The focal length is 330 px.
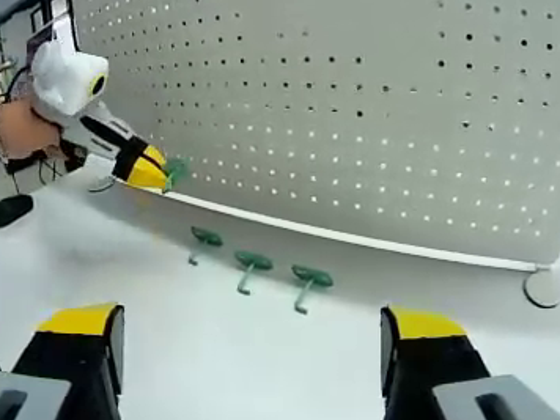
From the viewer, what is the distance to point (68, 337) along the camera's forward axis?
0.078 metres

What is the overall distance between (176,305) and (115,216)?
0.755ft

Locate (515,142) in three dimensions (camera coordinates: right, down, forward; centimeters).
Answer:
(21.7, -5.0, 24.5)

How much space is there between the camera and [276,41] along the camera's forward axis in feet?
0.993

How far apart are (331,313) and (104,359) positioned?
250 millimetres

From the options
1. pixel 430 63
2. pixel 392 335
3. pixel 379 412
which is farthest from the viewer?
pixel 430 63

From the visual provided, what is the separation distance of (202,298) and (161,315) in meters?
0.045

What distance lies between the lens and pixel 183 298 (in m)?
0.324

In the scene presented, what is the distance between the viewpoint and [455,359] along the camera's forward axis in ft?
0.263

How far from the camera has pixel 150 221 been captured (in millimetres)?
452

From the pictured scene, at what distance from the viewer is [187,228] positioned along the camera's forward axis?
0.432m

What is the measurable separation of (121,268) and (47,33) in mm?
764

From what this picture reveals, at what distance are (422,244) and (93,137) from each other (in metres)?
0.372

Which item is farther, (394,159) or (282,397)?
(394,159)

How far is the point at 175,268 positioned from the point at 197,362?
135mm

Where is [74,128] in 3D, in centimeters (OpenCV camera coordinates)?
(-21.4, -7.9, 29.2)

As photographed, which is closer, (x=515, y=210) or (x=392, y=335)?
(x=392, y=335)

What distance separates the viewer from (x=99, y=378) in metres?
0.068

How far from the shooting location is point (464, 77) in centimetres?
24.0

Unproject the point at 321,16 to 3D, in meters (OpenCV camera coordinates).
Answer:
(0.043, -0.176, 0.268)

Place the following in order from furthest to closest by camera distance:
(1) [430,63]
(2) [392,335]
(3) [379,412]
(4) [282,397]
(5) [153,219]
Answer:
(5) [153,219]
(1) [430,63]
(4) [282,397]
(3) [379,412]
(2) [392,335]

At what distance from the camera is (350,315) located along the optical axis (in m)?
0.295

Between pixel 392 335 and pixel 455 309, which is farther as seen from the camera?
pixel 455 309
